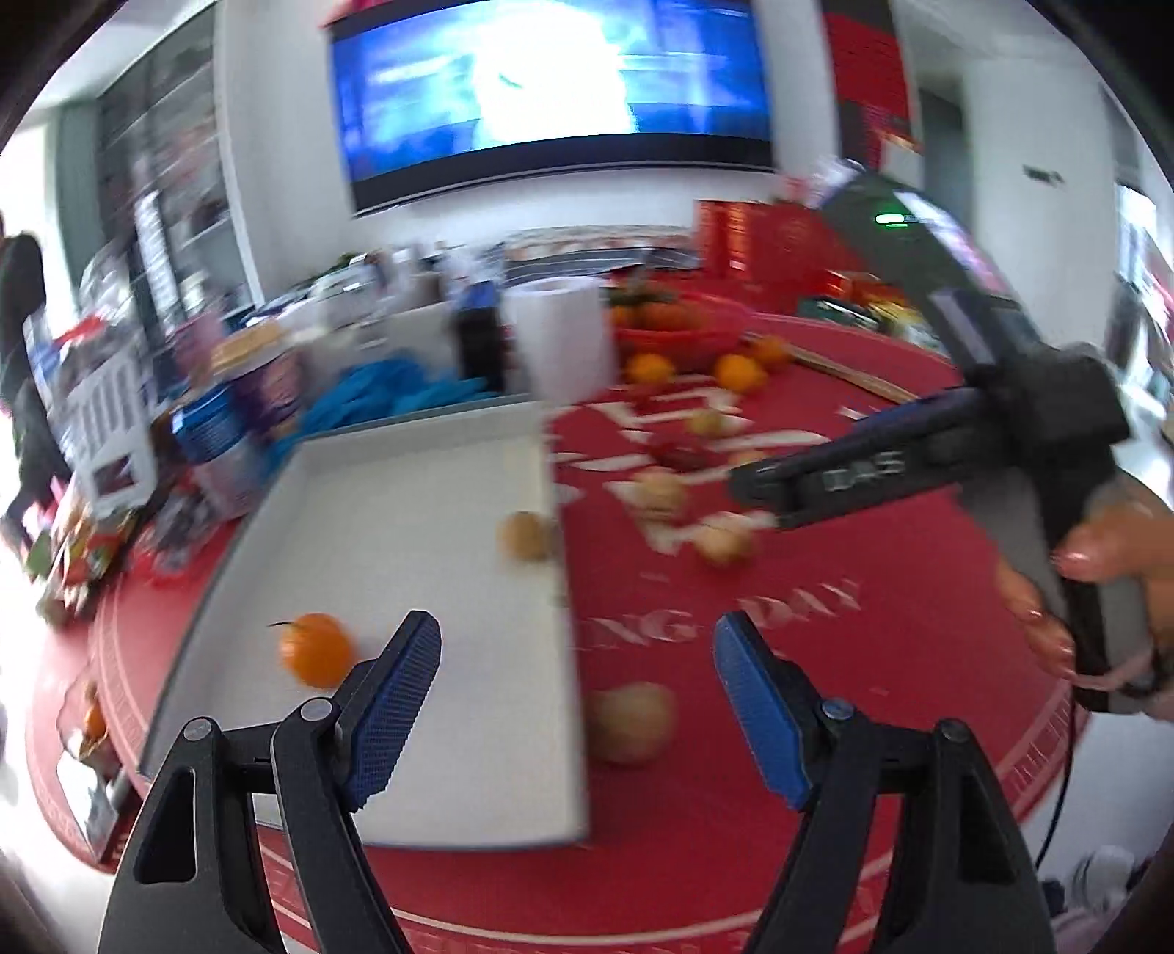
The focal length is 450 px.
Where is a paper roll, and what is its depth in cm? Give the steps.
Pixel: (564, 343)
Opposite edges: (517, 350), (611, 329)
Apparent size = √((611 - 517)² + (350 - 329)²) = 96 px
Physical size ≈ 8.1 cm
Distance = focal length · physical size / apparent size = 450 · 8.1 / 96 = 38.0 cm
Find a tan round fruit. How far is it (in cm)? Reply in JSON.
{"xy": [629, 720], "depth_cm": 14.1}
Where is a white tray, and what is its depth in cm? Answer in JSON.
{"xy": [376, 525], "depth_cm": 27.4}
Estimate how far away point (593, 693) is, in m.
0.174
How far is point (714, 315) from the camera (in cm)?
46.0
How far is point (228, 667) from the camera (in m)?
0.186
